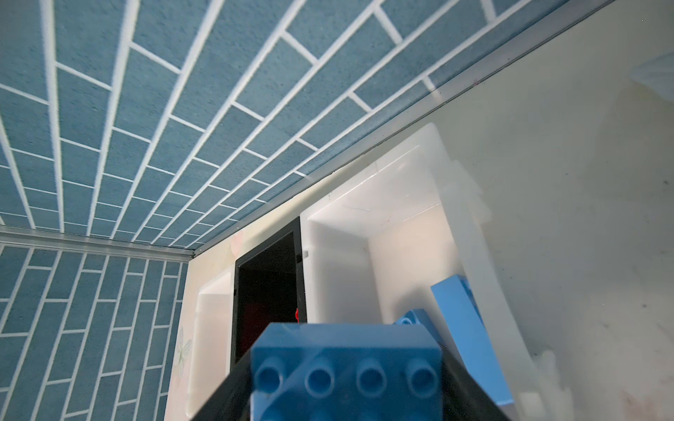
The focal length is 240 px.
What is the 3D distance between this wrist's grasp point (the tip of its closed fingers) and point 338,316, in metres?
0.081

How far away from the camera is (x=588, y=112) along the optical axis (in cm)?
15.0

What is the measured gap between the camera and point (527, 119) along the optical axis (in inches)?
6.82

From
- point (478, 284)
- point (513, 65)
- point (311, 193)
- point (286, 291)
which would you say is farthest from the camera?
point (311, 193)

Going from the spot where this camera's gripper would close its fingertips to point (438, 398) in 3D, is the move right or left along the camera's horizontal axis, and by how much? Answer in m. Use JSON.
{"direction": "right", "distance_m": 0.029}

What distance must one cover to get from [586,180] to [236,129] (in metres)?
0.315

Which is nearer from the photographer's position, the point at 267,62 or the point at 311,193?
the point at 267,62

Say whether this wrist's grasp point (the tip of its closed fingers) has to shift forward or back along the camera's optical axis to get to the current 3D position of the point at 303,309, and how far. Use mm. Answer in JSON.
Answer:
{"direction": "forward", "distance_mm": 79}

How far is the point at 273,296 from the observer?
10.97 inches

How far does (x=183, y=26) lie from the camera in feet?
0.594

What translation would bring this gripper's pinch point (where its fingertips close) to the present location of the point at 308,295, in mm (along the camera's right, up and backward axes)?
(-24, -2, -78)

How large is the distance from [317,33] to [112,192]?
42.2 cm

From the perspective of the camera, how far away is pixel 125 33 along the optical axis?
7.19 inches

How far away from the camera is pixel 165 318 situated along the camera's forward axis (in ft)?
2.137

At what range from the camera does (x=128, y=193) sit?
15.63 inches

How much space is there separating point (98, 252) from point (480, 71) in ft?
2.723

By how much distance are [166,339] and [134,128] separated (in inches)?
23.43

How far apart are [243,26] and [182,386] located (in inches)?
25.67

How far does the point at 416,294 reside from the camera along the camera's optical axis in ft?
0.644

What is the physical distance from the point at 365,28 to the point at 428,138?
0.401 ft

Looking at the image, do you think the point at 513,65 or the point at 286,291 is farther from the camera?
the point at 286,291

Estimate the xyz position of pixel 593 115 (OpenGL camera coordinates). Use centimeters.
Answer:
(15.9, 6.0, -14.8)

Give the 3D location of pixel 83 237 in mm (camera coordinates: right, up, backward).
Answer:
(-607, -42, -558)

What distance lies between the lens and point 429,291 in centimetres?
19.0

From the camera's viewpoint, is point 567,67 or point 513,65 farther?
point 513,65

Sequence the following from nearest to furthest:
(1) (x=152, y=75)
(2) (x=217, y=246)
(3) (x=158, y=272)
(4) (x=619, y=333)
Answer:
(4) (x=619, y=333) → (1) (x=152, y=75) → (2) (x=217, y=246) → (3) (x=158, y=272)

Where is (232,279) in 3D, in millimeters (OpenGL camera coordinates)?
(-121, -65, -267)
